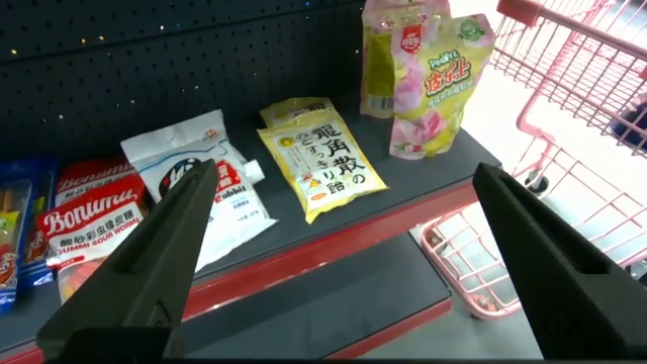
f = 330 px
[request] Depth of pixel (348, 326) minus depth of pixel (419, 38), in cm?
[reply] The camera's distance to pixel (348, 326) is greater than its distance to pixel (419, 38) by 30.0 centimetres.
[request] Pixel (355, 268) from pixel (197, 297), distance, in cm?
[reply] The Euclidean distance from pixel (355, 268) to pixel (197, 297) measures 49.6 centimetres.
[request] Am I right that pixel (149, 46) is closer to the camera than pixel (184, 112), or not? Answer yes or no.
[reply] Yes
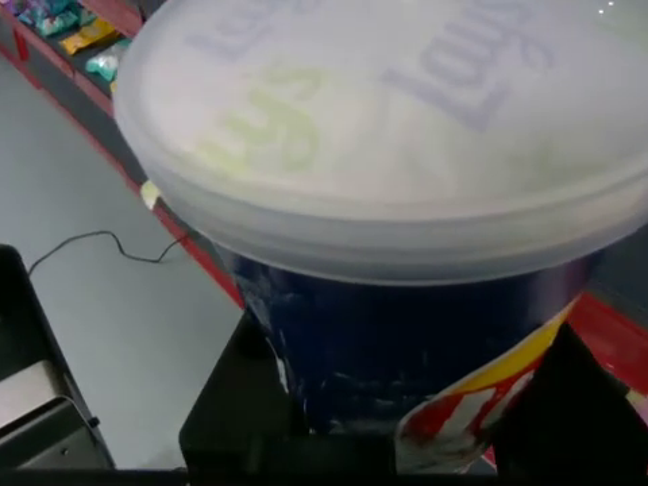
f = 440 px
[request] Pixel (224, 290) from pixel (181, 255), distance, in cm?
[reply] The Euclidean distance from pixel (224, 290) to pixel (181, 255) measures 21.6 centimetres.
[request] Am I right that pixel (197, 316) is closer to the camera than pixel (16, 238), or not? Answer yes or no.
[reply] Yes
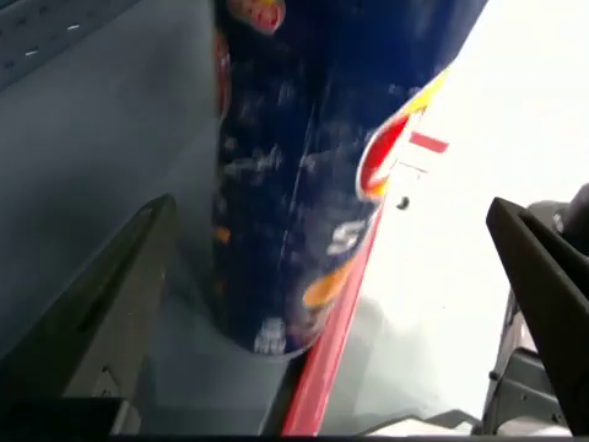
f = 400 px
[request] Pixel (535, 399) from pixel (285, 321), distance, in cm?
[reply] The Euclidean distance from pixel (535, 399) to pixel (285, 321) measures 36.8 centimetres.
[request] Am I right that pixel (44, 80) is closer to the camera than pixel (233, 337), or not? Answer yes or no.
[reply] No
